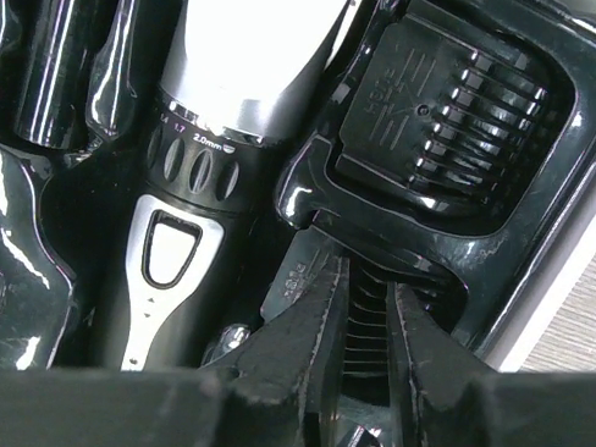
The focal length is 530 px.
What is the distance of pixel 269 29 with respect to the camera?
0.133 meters

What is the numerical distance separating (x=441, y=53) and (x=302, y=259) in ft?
0.217

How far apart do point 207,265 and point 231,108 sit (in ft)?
0.145

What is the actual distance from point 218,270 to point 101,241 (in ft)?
0.111

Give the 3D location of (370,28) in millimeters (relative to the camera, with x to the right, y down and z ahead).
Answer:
(18, -48, 129)

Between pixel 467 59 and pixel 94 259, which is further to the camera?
pixel 94 259

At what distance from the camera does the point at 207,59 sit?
13.5 cm

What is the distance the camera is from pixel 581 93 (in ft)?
0.393

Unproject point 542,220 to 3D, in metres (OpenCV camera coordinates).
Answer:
(0.065, -0.001, 0.132)

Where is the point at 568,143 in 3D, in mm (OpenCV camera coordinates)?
(68, -20, 124)

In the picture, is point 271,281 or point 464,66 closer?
point 464,66

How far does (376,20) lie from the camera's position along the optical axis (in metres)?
0.127

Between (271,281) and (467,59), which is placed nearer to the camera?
(467,59)

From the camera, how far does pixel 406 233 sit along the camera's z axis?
140mm

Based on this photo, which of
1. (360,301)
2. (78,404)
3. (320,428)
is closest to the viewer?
(78,404)

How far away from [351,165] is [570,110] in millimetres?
57

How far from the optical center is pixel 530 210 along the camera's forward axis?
0.132 metres

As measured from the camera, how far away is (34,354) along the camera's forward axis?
0.541 ft

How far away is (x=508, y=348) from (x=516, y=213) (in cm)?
3.9

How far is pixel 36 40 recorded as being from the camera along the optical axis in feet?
0.446

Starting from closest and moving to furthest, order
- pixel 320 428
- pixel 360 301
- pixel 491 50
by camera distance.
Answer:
pixel 320 428
pixel 491 50
pixel 360 301

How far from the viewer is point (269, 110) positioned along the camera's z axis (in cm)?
13.7
